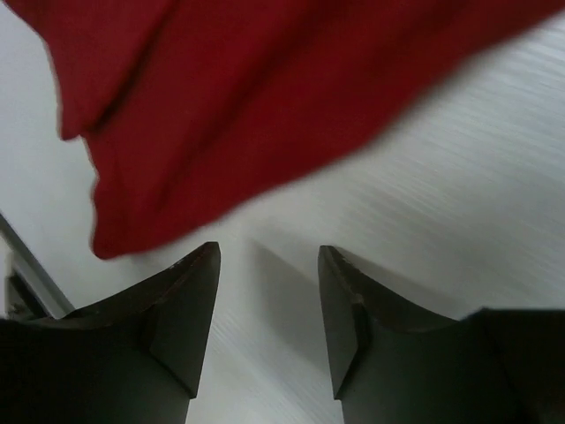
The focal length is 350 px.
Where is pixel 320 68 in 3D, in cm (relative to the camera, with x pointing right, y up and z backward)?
(1.4, 5.7, -13.2)

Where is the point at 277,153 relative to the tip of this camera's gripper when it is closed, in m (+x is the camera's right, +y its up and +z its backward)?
(0.004, 0.044, -0.001)

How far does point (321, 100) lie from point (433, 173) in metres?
0.050

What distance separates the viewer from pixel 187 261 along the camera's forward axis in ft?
0.399

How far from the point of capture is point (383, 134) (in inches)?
4.90

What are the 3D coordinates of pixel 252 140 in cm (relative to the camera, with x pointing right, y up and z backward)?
(-1.4, 3.5, -15.8)

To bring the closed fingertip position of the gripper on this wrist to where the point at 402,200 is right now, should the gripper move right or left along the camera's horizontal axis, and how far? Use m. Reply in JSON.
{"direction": "right", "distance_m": 0.049}

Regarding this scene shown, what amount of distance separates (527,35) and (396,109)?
0.040 m

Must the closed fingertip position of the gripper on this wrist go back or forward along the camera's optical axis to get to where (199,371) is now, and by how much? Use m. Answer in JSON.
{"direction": "back", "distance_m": 0.034}

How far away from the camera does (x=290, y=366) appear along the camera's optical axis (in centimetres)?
17.1

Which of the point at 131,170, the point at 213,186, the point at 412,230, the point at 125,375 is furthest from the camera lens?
the point at 131,170

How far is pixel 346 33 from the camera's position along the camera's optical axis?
123 mm

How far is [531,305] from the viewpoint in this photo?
4.18 inches

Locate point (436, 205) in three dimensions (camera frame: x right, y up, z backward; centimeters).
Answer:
(5.3, 0.4, -11.8)

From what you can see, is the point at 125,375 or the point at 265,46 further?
the point at 265,46

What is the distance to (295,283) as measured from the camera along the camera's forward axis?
6.31 inches

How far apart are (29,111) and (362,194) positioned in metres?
0.331

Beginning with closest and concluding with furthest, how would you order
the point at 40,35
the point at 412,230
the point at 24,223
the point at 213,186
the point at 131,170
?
the point at 412,230 → the point at 213,186 → the point at 131,170 → the point at 40,35 → the point at 24,223

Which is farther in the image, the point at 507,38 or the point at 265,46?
the point at 265,46

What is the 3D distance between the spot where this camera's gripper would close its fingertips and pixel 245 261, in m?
0.031

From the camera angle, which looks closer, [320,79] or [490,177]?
[490,177]

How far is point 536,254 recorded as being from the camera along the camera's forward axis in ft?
0.339

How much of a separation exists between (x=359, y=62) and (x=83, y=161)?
0.232m

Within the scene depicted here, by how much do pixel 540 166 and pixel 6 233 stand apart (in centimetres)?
52.2

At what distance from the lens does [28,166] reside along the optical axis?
33.6 cm

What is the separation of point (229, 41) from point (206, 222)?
3.54 inches

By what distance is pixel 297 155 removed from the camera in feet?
0.477
